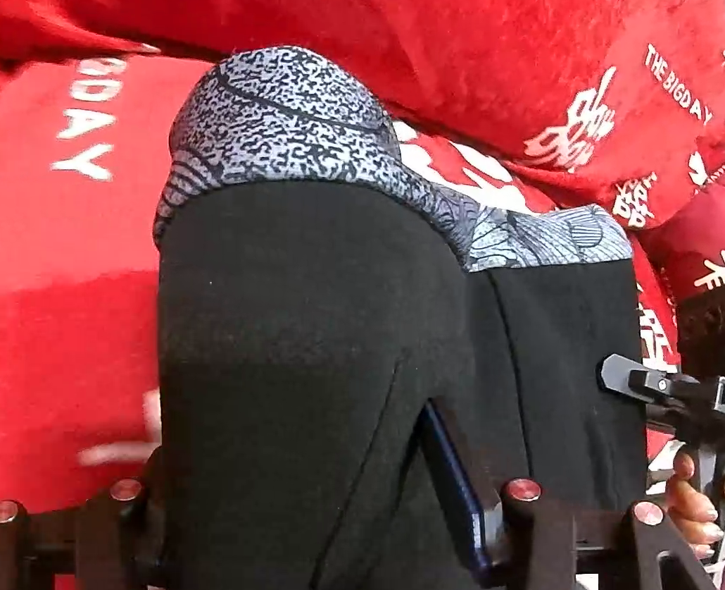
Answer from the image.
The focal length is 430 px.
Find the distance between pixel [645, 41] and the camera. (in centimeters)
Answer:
That's 45.4 cm.
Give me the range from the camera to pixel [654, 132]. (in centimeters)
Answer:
Around 63.1 cm.
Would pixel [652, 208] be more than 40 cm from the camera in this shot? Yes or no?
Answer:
Yes
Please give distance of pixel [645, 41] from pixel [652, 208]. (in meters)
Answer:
Best guess: 0.407 m.
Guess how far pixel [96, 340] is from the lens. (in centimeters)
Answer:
It's roughly 18.3 cm from the lens.
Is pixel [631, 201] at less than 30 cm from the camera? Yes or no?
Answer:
No
